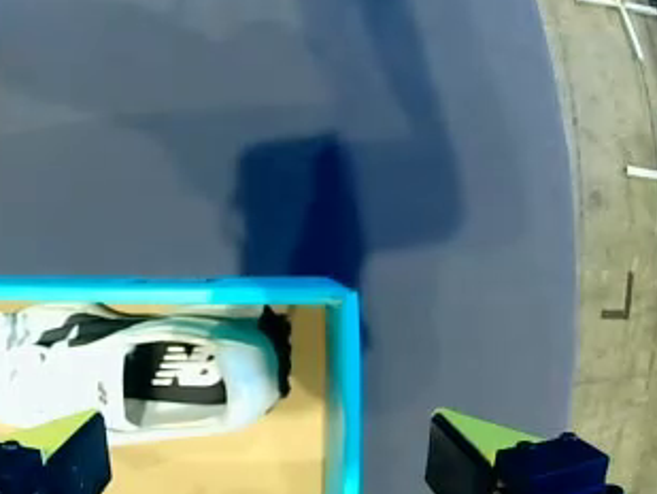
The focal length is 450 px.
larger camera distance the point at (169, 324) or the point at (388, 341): point at (388, 341)
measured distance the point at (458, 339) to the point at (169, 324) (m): 0.238
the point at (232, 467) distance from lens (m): 0.348
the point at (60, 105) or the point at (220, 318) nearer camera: point at (220, 318)
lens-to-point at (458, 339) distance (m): 0.371
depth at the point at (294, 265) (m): 0.363
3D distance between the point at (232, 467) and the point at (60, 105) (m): 0.367
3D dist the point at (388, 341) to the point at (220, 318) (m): 0.145
